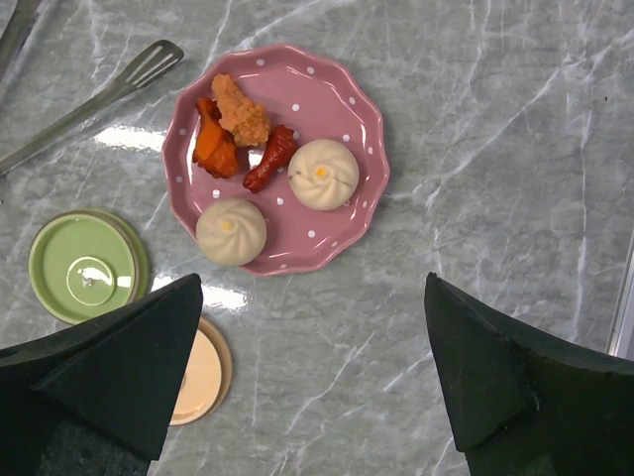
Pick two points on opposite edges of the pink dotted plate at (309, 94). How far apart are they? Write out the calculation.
Real span ≈ 19.2 cm
Edge pixels: (260, 47), (290, 271)
Apparent span = √((290 - 260)² + (271 - 47)²) = 226 px
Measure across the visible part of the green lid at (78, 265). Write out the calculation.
Real span ≈ 11.3 cm
Edge pixels: (31, 285), (140, 240)
Apparent span = √((140 - 31)² + (285 - 240)²) = 118 px
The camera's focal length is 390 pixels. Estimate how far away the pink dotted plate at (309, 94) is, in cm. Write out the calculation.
Distance from the camera = focal length × real span / apparent span = 390 × 19.2 / 226 = 33.1 cm
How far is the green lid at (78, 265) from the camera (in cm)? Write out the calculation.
Distance from the camera = focal length × real span / apparent span = 390 × 11.3 / 118 = 37.3 cm
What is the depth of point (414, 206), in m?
0.352
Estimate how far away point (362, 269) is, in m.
0.359
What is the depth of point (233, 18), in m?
0.349
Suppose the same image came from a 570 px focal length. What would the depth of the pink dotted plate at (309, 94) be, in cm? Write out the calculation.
Distance from the camera = focal length × real span / apparent span = 570 × 19.2 / 226 = 48.4 cm
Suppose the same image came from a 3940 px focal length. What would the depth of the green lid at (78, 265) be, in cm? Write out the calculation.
Distance from the camera = focal length × real span / apparent span = 3940 × 11.3 / 118 = 377.3 cm
